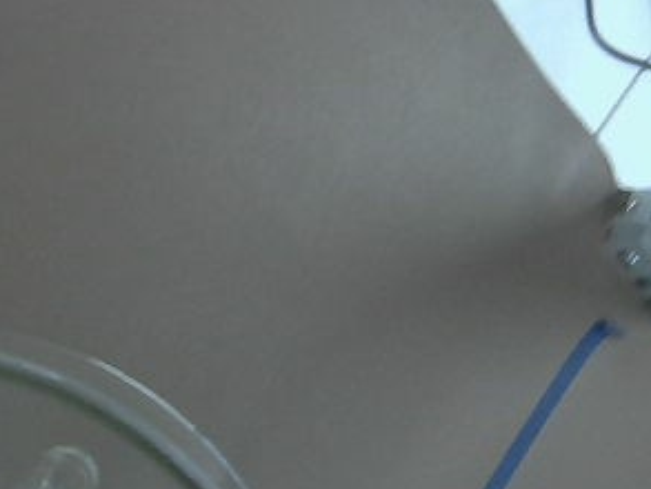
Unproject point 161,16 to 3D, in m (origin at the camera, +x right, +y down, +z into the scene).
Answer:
(-0.065, -0.091, 0.402)

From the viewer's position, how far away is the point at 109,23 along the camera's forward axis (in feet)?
1.275

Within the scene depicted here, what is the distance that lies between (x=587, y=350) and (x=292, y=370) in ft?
0.594

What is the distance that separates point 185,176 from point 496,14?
0.645 feet

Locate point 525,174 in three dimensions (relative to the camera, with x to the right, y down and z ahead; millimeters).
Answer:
(98, -35, 521)

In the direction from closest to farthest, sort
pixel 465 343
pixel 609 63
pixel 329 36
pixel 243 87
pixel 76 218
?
pixel 76 218 < pixel 243 87 < pixel 329 36 < pixel 465 343 < pixel 609 63

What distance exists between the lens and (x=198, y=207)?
40.9 cm

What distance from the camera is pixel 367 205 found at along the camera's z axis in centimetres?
46.2

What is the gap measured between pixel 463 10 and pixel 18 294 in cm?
26.0

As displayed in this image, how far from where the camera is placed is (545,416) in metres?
0.522

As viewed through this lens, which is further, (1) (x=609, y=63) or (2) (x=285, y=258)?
(1) (x=609, y=63)

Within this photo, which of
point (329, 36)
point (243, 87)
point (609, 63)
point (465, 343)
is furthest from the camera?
point (609, 63)

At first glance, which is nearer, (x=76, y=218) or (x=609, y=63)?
(x=76, y=218)

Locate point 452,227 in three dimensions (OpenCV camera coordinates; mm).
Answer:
(59, -8, 491)

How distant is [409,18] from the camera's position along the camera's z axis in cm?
48.1

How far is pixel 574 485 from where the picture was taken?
1.743ft

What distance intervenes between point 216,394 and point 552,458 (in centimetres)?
19.6

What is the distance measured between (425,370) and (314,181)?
10.2 centimetres

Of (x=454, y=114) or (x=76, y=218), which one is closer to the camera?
(x=76, y=218)

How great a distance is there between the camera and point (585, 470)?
537 mm

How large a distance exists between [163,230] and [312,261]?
0.073 metres

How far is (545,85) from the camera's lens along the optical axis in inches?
20.92

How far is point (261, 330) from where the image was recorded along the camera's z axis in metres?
0.424
